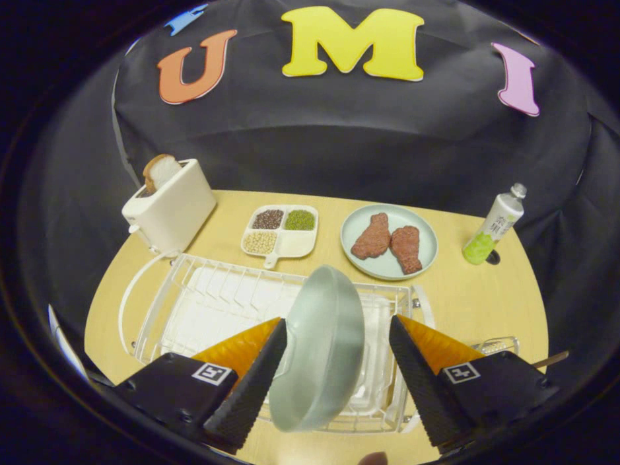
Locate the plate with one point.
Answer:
[319, 348]

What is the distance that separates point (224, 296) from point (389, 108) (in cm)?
60.7

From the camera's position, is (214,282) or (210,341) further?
(214,282)

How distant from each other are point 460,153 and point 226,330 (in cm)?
73.5

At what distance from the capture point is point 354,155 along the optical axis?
0.552 metres

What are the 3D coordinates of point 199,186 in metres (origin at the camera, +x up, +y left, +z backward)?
(0.128, 0.275, -0.462)

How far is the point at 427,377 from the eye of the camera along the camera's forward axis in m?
0.059

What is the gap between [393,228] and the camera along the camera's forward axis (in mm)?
446

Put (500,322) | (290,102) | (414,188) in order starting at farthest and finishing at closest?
(414,188) > (290,102) > (500,322)

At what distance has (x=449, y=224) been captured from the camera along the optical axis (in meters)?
0.451

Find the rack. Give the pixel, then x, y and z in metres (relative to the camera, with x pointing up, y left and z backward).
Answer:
(189, 312), at (-0.164, 0.232, -0.322)

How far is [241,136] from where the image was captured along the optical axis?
55.5 cm

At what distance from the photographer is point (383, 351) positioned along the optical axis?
25.1 cm

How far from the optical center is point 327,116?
0.478 m

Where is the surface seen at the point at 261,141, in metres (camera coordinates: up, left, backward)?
(0.306, 0.152, -0.562)

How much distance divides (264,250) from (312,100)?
43.9cm

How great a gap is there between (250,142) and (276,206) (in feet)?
0.839

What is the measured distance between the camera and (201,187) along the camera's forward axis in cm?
47.1

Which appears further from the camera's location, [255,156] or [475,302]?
[255,156]
